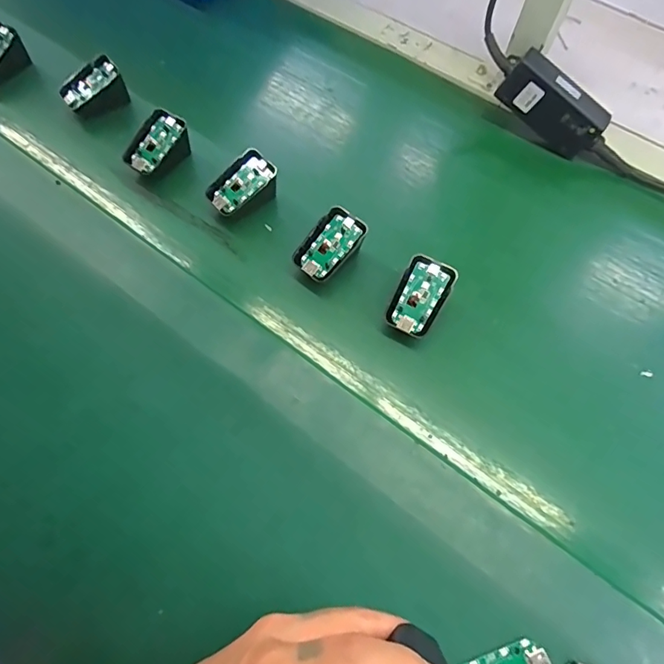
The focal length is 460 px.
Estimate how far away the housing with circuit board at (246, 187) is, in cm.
45.8
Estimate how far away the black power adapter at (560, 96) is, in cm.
49.1
